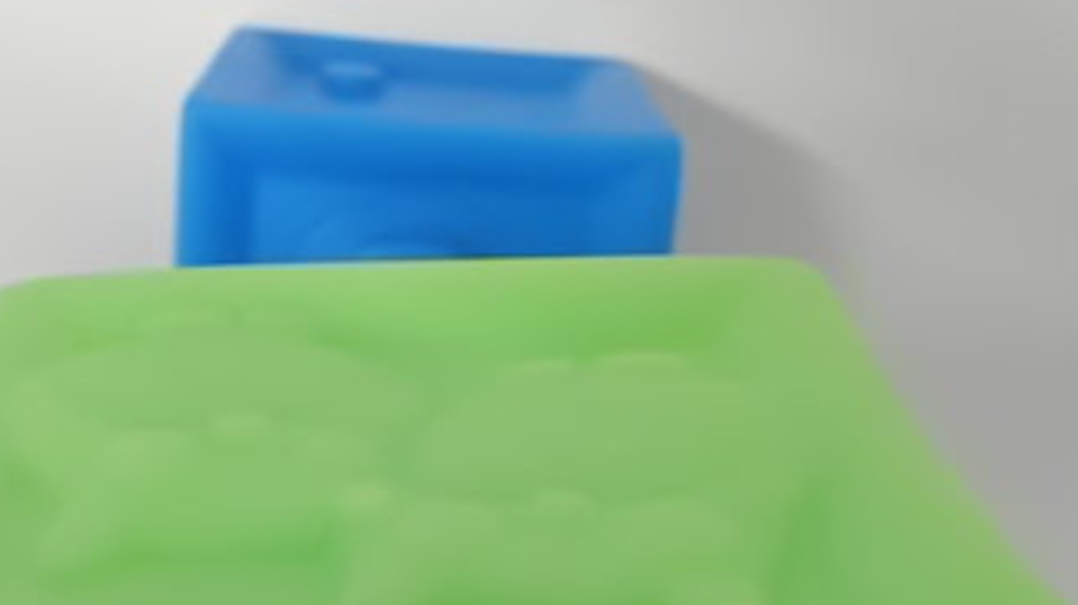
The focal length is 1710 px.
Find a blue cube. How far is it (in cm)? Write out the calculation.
Pixel: (329, 147)
Edges: (184, 148), (674, 134)
Span in the image = sqrt((674 - 184)^2 + (148 - 134)^2) = 490 px
Real span: about 5.2 cm
Distance from the camera = focal length * real span / span in the image = 1710 * 5.2 / 490 = 18.1 cm
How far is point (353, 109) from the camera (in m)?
0.188
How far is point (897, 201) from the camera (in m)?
0.234
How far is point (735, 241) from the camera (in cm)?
23.6
